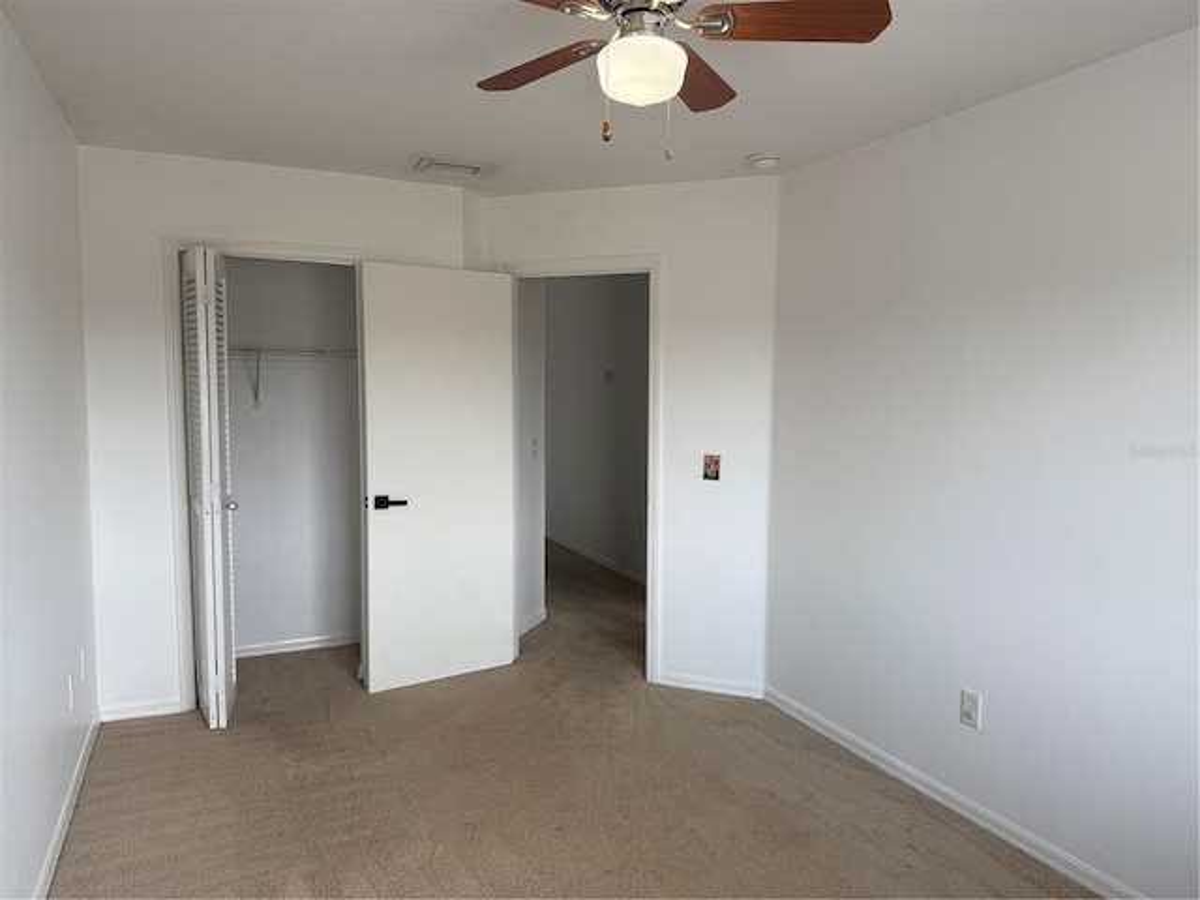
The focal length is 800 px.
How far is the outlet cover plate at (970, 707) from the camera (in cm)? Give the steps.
Edges: (971, 691), (968, 727)
Actual size ≈ 12.5 cm
Size in pixels = sqrt((971 - 968)^2 + (727 - 691)^2) = 36 px
Depth = focal length * actual size / size in pixels = 800 * 12.5 / 36 = 277.8 cm
